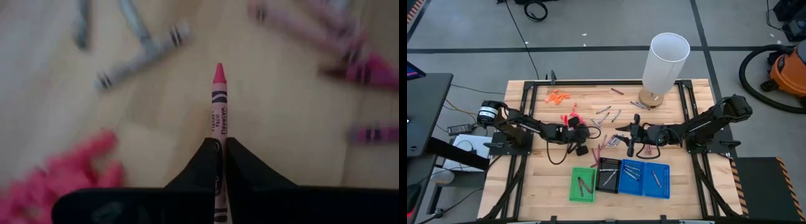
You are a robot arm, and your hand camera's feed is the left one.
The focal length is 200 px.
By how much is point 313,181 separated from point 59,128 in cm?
17.1

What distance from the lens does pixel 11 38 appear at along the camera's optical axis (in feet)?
0.62

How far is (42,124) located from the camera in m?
0.15

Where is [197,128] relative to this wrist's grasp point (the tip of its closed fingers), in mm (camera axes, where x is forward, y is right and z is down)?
(17, -12, -9)

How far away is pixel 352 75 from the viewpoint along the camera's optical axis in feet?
0.37

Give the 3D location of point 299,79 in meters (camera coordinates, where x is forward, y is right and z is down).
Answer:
(0.123, 0.060, -0.021)

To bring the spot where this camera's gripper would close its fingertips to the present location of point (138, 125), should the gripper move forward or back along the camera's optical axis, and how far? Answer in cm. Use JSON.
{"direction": "forward", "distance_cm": 2.6}

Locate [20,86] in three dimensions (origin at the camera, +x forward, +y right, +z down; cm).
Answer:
(16.8, -15.2, -2.3)

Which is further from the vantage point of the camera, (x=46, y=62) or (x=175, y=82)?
(x=46, y=62)

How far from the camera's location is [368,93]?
11.2 cm

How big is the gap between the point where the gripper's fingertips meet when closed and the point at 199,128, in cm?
2.3

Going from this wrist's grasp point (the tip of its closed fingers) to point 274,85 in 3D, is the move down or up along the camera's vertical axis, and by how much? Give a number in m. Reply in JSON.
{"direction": "up", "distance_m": 0.037}

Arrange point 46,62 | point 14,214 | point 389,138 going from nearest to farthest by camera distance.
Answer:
point 389,138 < point 14,214 < point 46,62

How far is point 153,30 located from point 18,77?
12.5cm

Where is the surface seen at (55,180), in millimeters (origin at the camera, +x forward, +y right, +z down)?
(125, -91, 42)

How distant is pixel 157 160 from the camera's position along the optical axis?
0.13 m

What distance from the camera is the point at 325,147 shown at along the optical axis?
0.11 metres

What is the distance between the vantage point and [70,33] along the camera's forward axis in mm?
175

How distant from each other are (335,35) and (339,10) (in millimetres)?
17

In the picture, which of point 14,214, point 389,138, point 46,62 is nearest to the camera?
point 389,138

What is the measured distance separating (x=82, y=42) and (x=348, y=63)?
0.625 ft

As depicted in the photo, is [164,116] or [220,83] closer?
[220,83]

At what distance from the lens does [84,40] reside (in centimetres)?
16.4

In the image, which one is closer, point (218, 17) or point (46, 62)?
point (218, 17)

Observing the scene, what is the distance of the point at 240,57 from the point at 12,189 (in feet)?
0.57

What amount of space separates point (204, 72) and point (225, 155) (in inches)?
2.61

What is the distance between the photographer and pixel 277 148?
11.4cm
